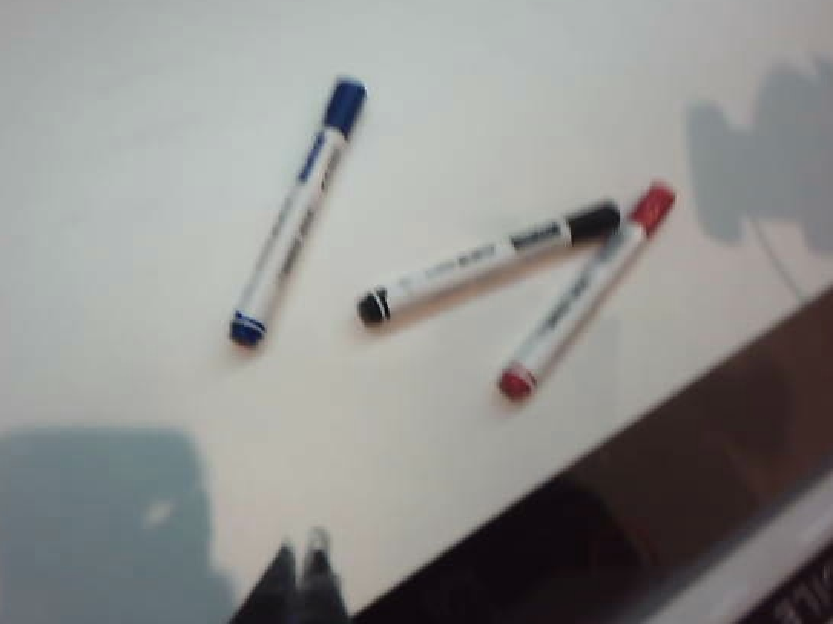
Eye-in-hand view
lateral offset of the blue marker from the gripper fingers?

The left-right offset of the blue marker with respect to the end effector is 2.5 cm to the left.

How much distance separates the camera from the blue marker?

From where the picture was taken, the blue marker is about 32.1 cm away.

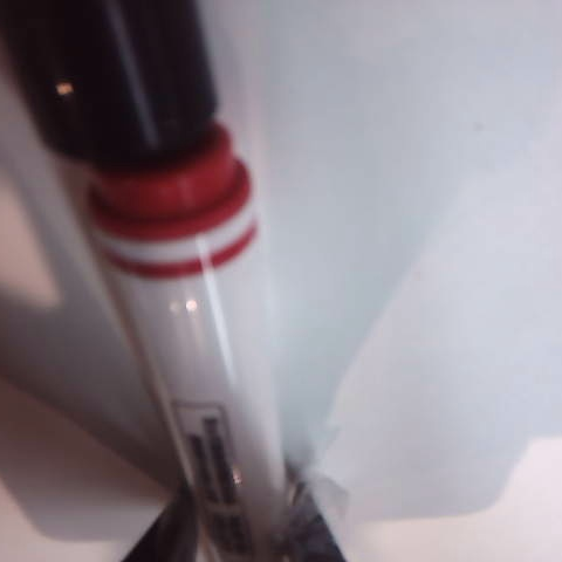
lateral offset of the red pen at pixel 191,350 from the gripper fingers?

The left-right offset of the red pen at pixel 191,350 with respect to the end effector is 0.3 cm to the left.

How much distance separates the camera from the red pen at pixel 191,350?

From where the picture was taken, the red pen at pixel 191,350 is about 6.2 cm away.

